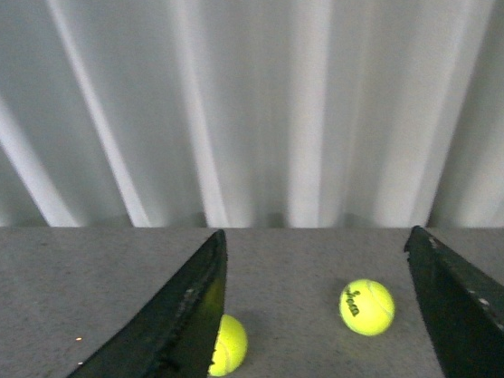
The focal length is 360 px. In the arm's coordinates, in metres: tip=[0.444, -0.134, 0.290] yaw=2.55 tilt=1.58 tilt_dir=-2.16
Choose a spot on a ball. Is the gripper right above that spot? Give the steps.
Ball: at (366, 302)
Spot straight below the gripper: below the picture
Offset right in the picture ≈ 0.106 m
Offset up in the picture ≈ 0.231 m
Picture right, in the arm's axes = (cos(yaw), sin(yaw)) = (cos(2.55), sin(2.55)) = (-0.830, 0.558)
Picture up, in the arm's axes = (-sin(yaw), cos(yaw)) = (-0.558, -0.830)
Move = offset right * picture right + offset up * picture up = 0.106 * (-0.830, 0.558) + 0.231 * (-0.558, -0.830) = (-0.217, -0.133) m
Goal = tip + move = (0.444, -0.134) + (-0.217, -0.133) = (0.227, -0.267) m
Length of the move = sqrt((-0.217)^2 + (-0.133)^2) = 0.255 m
Lined up (within 0.02 m)? 0.255 >= 0.02, so no
